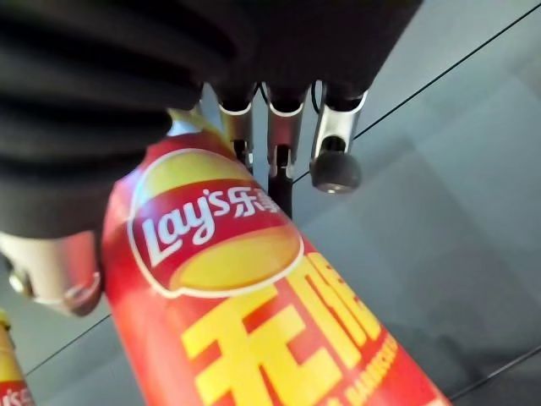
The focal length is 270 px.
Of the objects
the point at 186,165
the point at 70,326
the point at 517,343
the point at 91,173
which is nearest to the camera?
the point at 91,173

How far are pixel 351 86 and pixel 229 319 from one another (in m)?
0.078

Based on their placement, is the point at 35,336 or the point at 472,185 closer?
the point at 472,185

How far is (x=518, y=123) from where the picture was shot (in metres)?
0.217

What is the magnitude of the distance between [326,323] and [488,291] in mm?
221

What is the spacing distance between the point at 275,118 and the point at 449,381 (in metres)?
0.241

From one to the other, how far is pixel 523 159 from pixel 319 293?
0.830 ft

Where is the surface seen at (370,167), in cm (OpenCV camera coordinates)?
(10.7, -4.6, 25.4)

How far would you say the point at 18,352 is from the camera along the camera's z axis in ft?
1.194

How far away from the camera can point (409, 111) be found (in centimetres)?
25.0

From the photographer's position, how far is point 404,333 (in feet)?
0.733

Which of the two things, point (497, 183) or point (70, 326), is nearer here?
point (497, 183)

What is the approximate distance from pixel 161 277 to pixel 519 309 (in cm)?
26.2

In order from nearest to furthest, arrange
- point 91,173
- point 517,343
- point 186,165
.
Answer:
point 91,173 < point 186,165 < point 517,343

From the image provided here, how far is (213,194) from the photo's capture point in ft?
0.270

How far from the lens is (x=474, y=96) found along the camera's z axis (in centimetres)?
23.2

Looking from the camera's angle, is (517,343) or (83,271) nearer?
(83,271)

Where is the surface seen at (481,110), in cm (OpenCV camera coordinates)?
(19.2, -9.0, 22.8)

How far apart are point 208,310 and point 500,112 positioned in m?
0.289

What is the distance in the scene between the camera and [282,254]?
72 millimetres

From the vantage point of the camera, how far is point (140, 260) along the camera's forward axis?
7.6 centimetres

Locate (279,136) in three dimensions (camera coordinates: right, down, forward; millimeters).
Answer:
(10, -35, 118)

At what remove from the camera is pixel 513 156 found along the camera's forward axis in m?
0.215
